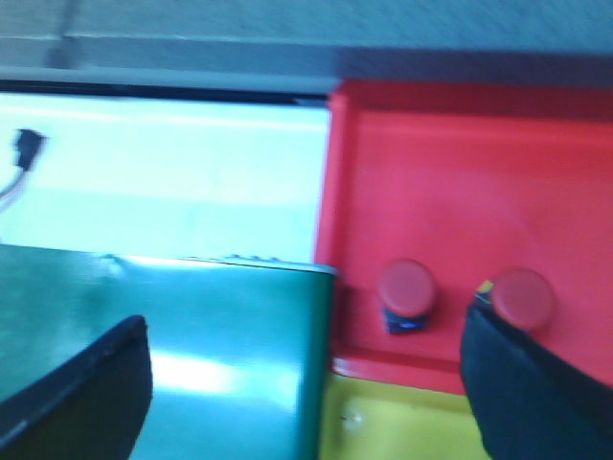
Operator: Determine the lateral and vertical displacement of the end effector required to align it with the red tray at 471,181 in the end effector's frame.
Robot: right by 137 mm and down by 40 mm
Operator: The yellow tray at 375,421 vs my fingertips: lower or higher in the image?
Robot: lower
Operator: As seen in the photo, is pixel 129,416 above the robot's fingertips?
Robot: no
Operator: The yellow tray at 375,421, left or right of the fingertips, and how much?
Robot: right by 48 mm
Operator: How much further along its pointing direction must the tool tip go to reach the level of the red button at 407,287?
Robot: 167 mm
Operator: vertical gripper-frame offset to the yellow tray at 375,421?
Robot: down by 187 mm
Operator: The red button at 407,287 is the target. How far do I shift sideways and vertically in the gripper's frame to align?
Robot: right by 61 mm and down by 74 mm
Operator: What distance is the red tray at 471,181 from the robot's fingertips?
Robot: 321 mm
